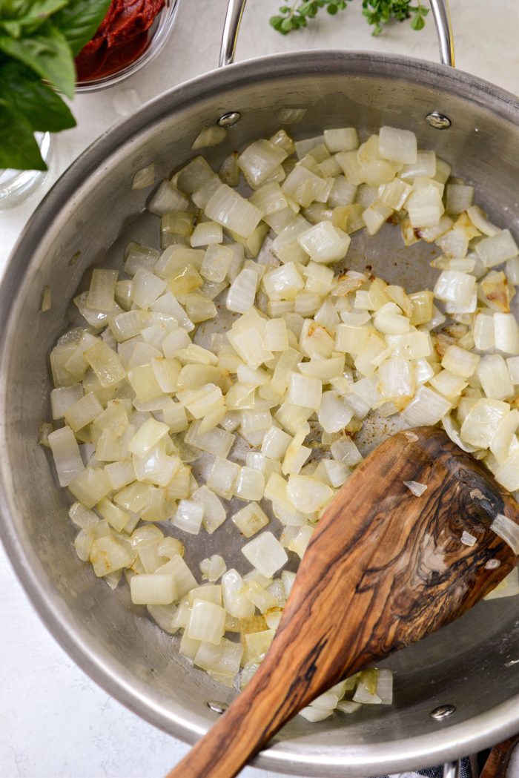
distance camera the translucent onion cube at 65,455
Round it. 15 in
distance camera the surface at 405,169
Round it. 15 in
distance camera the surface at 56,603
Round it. 13 in
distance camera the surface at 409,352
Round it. 15 in
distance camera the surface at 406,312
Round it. 15 in
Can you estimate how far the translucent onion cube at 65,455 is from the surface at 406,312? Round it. 5 in
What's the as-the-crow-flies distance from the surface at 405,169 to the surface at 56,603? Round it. 8 in
